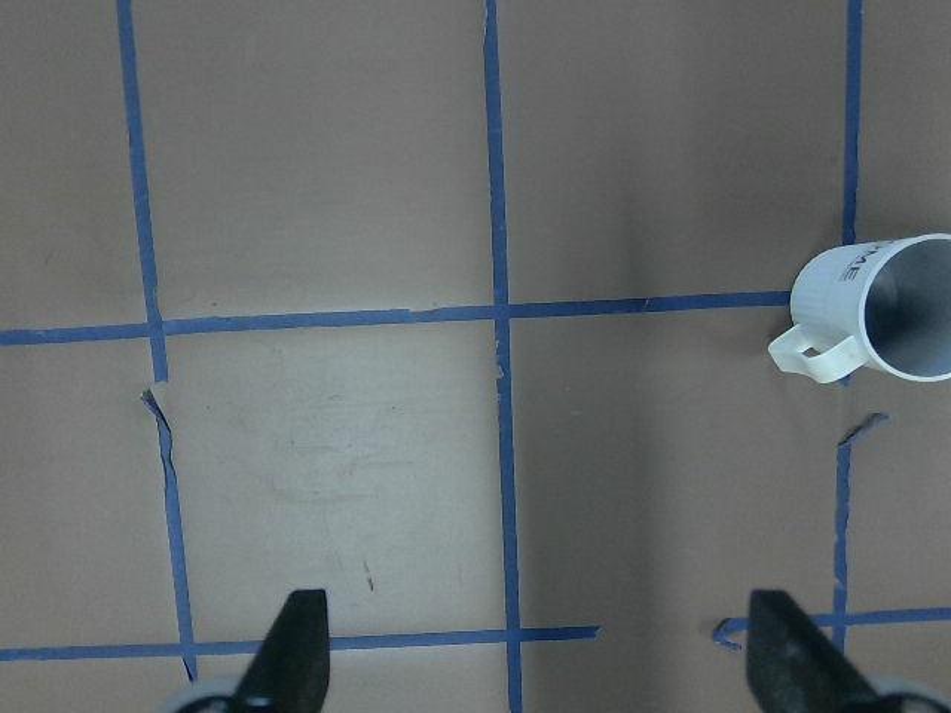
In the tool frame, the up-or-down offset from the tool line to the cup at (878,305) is 59 millimetres up.
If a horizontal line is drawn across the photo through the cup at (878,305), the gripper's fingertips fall below it.
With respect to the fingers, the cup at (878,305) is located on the right.
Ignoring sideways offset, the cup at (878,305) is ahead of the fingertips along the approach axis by 325 millimetres.
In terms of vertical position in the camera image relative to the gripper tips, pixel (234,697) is further down.
